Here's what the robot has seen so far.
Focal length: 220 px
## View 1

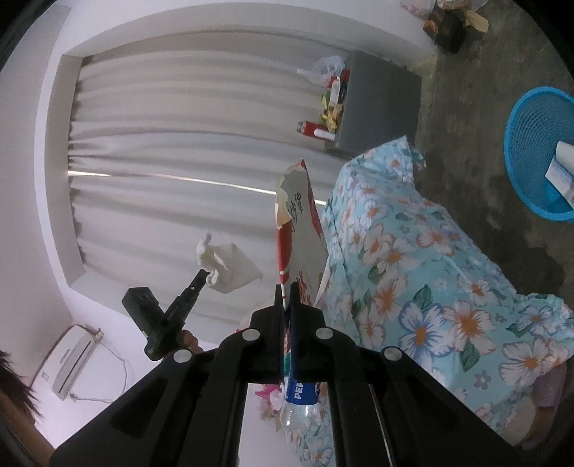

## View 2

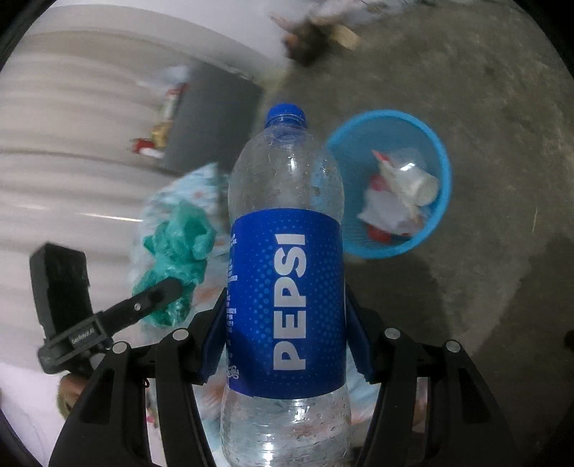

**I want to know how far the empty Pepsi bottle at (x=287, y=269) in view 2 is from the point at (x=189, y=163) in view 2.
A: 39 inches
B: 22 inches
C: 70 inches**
A

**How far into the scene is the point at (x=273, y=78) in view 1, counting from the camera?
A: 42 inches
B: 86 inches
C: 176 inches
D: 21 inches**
A

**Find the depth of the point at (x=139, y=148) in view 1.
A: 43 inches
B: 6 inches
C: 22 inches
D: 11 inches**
A

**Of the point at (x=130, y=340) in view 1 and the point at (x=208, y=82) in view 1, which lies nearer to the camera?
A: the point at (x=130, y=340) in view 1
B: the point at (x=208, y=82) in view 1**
B

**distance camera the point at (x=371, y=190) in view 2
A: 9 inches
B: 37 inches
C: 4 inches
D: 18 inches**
D

